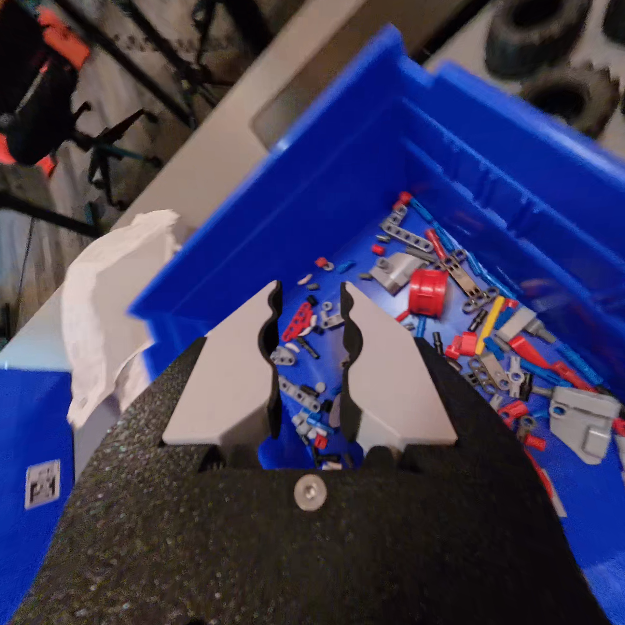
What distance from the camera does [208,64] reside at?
152.8cm

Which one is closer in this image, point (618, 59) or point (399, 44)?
point (399, 44)

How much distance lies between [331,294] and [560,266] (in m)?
0.14

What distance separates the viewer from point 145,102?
71.75 inches

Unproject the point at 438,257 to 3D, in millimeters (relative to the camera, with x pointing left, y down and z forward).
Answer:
(-90, -39, 186)

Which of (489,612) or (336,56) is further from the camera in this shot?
(336,56)

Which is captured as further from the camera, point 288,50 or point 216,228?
point 288,50

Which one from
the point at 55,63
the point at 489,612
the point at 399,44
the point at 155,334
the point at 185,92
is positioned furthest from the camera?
the point at 55,63

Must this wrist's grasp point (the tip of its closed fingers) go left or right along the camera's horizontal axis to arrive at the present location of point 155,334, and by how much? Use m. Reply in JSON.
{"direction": "left", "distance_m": 0.103}

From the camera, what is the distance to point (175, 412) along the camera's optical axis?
69 millimetres

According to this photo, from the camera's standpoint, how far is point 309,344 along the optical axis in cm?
21.8

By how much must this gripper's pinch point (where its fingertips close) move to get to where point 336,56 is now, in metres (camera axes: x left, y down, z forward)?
(-0.024, -0.240, 0.108)

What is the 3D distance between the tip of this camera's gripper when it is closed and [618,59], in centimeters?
24.1

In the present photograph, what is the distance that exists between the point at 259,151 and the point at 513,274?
0.27 m

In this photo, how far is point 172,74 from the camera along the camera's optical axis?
1.70m

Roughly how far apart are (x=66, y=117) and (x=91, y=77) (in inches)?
60.65

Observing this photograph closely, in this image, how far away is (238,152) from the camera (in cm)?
30.1

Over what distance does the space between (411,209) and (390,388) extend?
173 mm

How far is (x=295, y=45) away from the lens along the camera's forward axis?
28.7 cm

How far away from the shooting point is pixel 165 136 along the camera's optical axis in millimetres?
1643

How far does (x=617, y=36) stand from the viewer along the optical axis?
0.533 ft

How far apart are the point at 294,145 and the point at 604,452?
0.22 m

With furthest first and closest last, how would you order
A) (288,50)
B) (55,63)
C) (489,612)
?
(55,63), (288,50), (489,612)

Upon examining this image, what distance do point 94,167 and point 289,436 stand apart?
231.3cm

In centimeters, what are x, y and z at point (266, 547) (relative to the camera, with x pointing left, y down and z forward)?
(0.8, 3.9, 4.3)

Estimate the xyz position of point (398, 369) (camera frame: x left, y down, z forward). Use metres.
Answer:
(-0.027, 0.018, 0.082)

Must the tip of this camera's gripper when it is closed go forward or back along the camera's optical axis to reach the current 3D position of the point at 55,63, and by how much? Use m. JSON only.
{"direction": "forward", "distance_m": 1.145}
